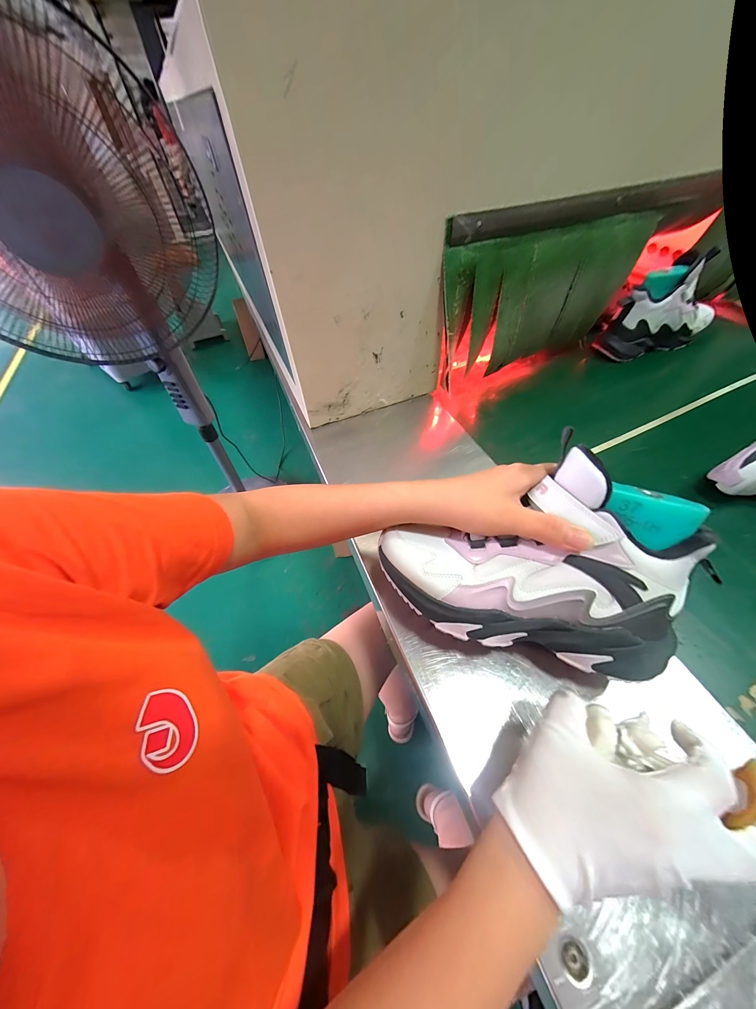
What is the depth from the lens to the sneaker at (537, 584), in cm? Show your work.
Edges: (397, 529), (653, 678)
True size across the view ≈ 27.4 cm
Apparent size = √((653 − 397)² + (678 − 529)²) = 296 px
Focal length ≈ 320 px
Depth = focal length × true size / apparent size = 320 × 27.4 / 296 = 29.6 cm
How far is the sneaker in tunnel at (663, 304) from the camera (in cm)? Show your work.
Edges: (595, 352), (719, 248)
True size across the view ≈ 31.6 cm
Apparent size = √((719 − 595)² + (352 − 248)²) = 162 px
Depth = focal length × true size / apparent size = 320 × 31.6 / 162 = 62.4 cm
